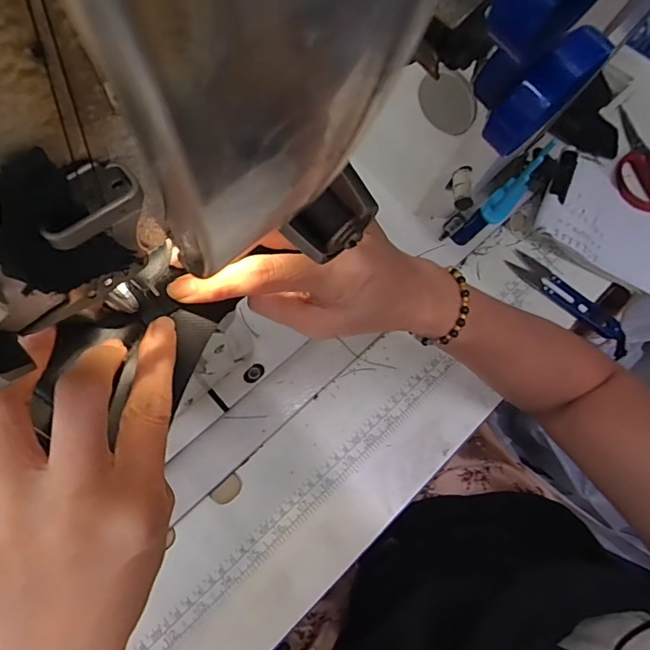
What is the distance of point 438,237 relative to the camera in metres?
0.455

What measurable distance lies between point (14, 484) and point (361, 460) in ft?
0.906

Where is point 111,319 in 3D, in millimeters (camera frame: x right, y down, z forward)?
(-91, -2, 200)

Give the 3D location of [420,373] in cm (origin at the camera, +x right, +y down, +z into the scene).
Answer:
(8.5, 4.3, 41.6)

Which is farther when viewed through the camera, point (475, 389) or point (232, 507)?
point (475, 389)

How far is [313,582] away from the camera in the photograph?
1.142ft

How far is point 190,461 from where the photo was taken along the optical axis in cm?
37.2

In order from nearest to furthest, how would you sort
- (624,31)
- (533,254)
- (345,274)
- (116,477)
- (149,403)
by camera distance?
1. (116,477)
2. (149,403)
3. (345,274)
4. (624,31)
5. (533,254)

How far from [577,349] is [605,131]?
0.326 meters

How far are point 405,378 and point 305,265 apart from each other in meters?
0.241

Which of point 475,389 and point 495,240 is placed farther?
point 495,240

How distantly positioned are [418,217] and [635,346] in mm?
402

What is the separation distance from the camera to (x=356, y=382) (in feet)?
1.346

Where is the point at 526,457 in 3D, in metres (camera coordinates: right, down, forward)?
(0.316, 0.207, 0.734)

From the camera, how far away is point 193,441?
1.225ft

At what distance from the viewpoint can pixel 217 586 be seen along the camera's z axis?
0.348 m

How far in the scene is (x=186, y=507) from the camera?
0.367 metres

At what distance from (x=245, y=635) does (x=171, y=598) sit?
0.204 ft

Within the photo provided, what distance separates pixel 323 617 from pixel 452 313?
1.324 feet

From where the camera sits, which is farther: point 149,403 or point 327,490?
point 327,490

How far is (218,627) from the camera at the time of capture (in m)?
0.338

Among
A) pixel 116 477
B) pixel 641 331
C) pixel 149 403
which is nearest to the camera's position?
pixel 116 477

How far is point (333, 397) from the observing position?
15.90 inches
